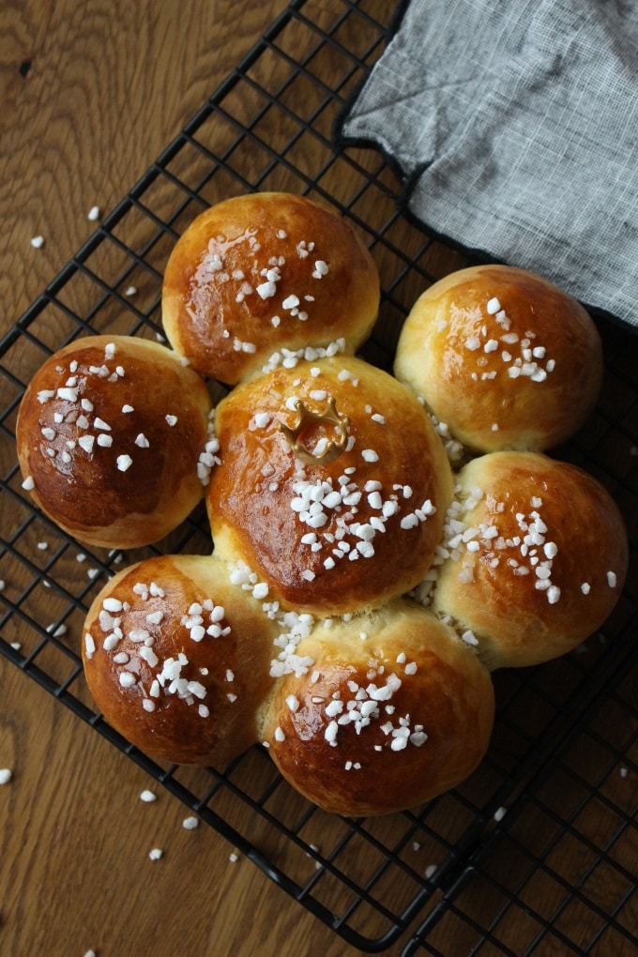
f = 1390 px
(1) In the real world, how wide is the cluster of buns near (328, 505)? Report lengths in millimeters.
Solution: I'd put it at 216 millimetres.
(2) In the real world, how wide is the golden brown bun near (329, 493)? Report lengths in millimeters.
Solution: I'd put it at 90 millimetres.
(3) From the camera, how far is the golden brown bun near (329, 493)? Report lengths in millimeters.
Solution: Looks like 483 millimetres.
